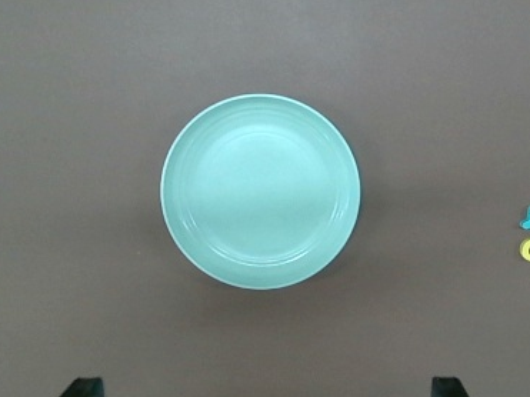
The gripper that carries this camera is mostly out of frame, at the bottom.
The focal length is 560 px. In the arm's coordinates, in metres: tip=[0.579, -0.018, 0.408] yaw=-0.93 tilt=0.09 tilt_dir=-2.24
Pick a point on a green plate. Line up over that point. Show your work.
Green plate: at (260, 182)
Spot straight below the gripper: (284, 170)
Error right in the picture ~ -0.025 m
Error up in the picture ~ -0.011 m
Picture right, in the arm's axes = (cos(yaw), sin(yaw)) = (cos(-0.93), sin(-0.93)) = (0.598, -0.802)
Picture up, in the arm's axes = (-sin(yaw), cos(yaw)) = (0.802, 0.598)
Move = error right * picture right + error up * picture up = -0.025 * (0.598, -0.802) + (-0.011) * (0.802, 0.598) = (-0.024, 0.013) m
New position = tip + move = (0.579, -0.018) + (-0.024, 0.013) = (0.555, -0.005) m
Distance to move = sqrt((-0.024)**2 + 0.013**2) = 0.027 m
Lined up to begin with (within 0.02 m)? 0.027 >= 0.02, so no
